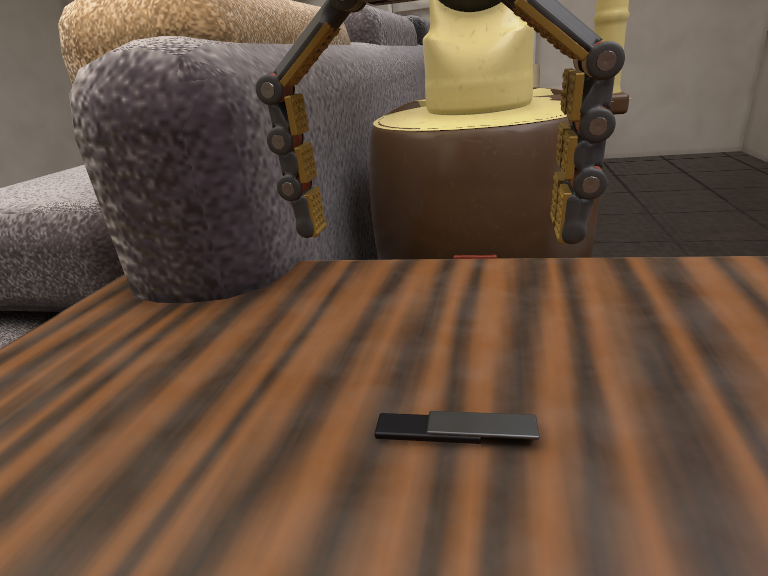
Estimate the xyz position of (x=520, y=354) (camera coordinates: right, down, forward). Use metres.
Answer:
(0.114, 0.056, 0.398)

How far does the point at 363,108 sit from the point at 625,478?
83.6 cm

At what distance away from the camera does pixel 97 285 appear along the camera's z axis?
33.34 inches

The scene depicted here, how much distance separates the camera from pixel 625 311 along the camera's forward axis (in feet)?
1.45

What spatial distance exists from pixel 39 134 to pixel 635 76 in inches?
219.26

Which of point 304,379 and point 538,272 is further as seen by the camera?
point 538,272

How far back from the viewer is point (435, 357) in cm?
40.7

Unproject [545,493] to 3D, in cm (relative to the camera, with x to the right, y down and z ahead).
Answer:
(9.3, 11.8, 27.3)

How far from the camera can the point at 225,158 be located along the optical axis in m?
0.51

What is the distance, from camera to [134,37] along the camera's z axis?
0.56 meters

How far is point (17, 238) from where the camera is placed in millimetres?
843

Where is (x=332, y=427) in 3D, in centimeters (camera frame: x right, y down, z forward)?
(-3.7, 10.0, 34.1)

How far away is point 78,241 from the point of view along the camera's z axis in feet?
2.67

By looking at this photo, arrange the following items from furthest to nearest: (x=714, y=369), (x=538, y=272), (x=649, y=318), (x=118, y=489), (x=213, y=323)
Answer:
(x=538, y=272)
(x=213, y=323)
(x=649, y=318)
(x=714, y=369)
(x=118, y=489)

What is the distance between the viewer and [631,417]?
32.0 centimetres

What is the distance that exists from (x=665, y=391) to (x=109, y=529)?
1.228 feet

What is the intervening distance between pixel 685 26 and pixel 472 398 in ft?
15.79

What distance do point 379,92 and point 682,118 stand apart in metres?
4.21

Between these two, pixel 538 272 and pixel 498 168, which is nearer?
pixel 538 272

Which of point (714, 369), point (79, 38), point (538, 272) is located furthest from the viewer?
point (79, 38)

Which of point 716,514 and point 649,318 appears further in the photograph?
point 649,318

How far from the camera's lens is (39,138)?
4637 mm

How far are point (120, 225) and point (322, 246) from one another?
281 mm
